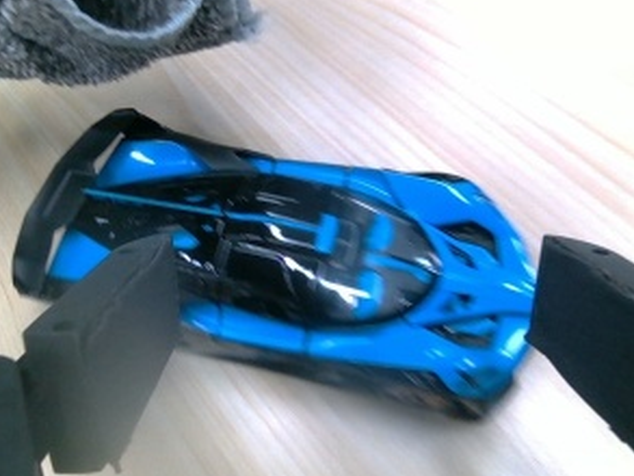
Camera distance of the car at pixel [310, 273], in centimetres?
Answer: 12.6 cm
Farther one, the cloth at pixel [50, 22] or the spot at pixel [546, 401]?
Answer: the spot at pixel [546, 401]
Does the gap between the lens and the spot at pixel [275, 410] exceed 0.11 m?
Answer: yes
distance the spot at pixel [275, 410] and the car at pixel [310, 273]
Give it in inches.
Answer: 1.7 in
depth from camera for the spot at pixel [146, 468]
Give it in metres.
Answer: 0.132 m
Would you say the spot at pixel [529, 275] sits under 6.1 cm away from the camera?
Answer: no
